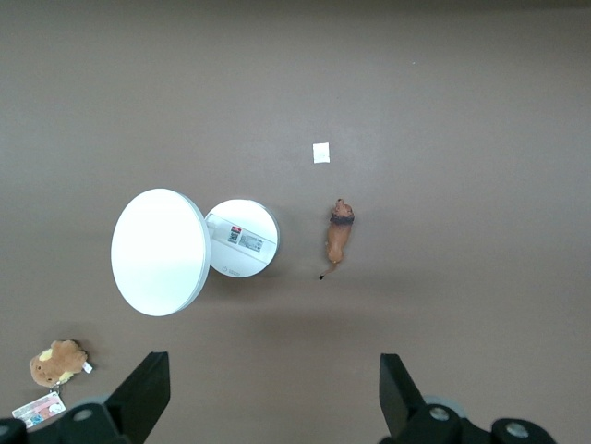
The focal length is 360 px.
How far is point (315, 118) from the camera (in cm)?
54.7
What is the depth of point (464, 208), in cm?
54.8
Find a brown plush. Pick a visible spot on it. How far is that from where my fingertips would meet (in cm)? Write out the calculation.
Where the fingertips would meet: pixel (275, 361), depth ≈ 16.4 cm
Brown plush: pixel (54, 365), depth ≈ 54.9 cm
Ahead = object depth - fingertip depth = 54.9 - 16.4 = 38.5 cm
Right of the fingertips ≈ -36.8 cm
Down from the fingertips ≈ 15.4 cm
Total distance = √(ahead² + right² + down²) = √(38.5² + (-36.8)² + 15.4²) = 55.4 cm
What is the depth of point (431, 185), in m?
0.547
